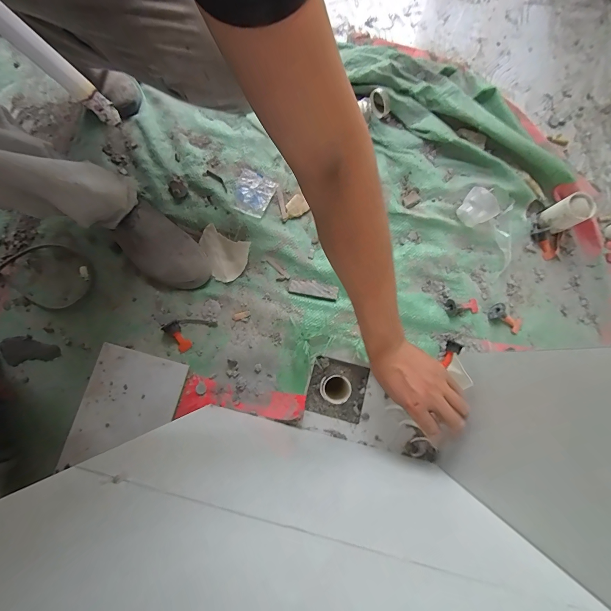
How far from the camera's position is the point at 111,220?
0.51 meters

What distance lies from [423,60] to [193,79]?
1.747 ft

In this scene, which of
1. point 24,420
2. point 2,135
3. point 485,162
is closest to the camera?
point 2,135

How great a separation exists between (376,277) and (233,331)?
0.31m

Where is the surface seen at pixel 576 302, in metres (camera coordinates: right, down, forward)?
(0.512, -0.006, 0.586)

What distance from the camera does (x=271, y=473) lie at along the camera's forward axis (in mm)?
560

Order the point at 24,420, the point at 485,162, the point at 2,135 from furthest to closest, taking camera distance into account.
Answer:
the point at 485,162 > the point at 24,420 > the point at 2,135

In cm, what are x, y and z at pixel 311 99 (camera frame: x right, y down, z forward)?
(0.5, -16.3, 24.6)

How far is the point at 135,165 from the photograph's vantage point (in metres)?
0.64

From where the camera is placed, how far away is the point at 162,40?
36.5 centimetres

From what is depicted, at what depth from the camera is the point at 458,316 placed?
0.57m

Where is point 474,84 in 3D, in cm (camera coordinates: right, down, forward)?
(35.3, -46.2, 64.8)

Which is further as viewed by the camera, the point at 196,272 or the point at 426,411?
the point at 196,272

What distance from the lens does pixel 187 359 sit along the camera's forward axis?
567mm

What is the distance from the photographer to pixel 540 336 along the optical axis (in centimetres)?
56.1

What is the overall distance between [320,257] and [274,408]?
0.29 metres

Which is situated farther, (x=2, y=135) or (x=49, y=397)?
(x=49, y=397)

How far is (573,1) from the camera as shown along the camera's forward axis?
2.324 feet

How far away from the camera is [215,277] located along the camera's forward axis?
0.59 m

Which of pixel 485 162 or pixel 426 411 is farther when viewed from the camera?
pixel 485 162

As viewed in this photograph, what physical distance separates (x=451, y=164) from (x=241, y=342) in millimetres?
548

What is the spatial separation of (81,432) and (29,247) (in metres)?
0.38

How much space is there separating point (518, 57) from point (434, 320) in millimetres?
624
